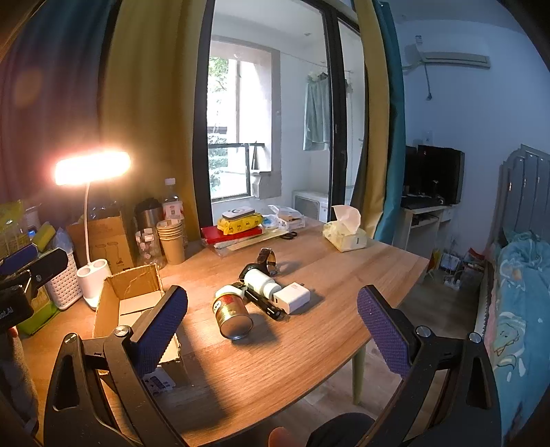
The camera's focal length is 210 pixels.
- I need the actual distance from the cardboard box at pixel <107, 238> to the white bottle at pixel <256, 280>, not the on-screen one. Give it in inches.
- ~14.9 in
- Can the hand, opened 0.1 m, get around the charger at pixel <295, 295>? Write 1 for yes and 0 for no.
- 1
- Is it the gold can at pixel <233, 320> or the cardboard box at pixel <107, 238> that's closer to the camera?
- The gold can is closest.
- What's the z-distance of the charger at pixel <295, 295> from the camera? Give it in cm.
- That's 36.9 cm.
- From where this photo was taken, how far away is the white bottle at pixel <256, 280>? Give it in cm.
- Around 40.6 cm.
